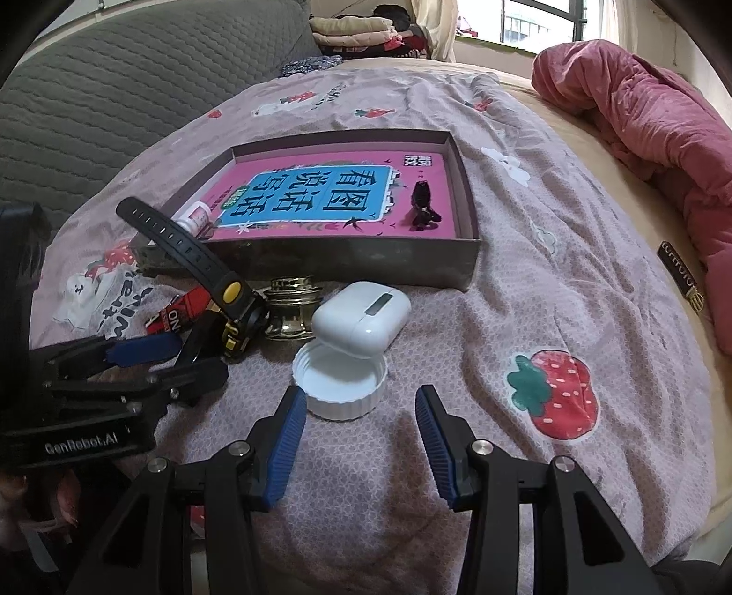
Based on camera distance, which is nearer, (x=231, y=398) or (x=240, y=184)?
(x=231, y=398)

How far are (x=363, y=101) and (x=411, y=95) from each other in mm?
103

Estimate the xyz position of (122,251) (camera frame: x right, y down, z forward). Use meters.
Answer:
(-0.300, -0.064, 0.257)

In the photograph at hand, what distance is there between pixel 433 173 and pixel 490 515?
29.9 centimetres

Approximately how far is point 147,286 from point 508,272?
30.9 centimetres

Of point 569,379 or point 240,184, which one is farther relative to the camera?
point 240,184

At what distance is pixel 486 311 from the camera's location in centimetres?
16.4

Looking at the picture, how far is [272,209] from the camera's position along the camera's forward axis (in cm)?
25.7

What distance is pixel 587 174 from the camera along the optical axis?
32.2cm

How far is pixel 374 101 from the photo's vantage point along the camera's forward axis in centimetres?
50.0

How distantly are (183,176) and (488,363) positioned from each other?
0.475 meters

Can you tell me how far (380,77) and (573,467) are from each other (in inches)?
35.48

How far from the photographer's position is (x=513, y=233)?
0.206 meters

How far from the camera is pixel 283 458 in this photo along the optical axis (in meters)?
0.081

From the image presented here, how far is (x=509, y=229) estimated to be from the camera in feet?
0.687

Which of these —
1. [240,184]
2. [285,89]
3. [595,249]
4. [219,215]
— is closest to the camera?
[595,249]

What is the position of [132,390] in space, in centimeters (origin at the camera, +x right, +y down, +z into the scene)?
(-9.9, 3.7, 8.7)

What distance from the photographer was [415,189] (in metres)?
0.200

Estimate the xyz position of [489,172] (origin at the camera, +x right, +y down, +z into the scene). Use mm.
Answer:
(136, -140, 277)

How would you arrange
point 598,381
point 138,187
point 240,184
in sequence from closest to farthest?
1. point 598,381
2. point 240,184
3. point 138,187

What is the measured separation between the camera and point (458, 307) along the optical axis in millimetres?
171

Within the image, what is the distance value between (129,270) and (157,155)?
0.453 metres
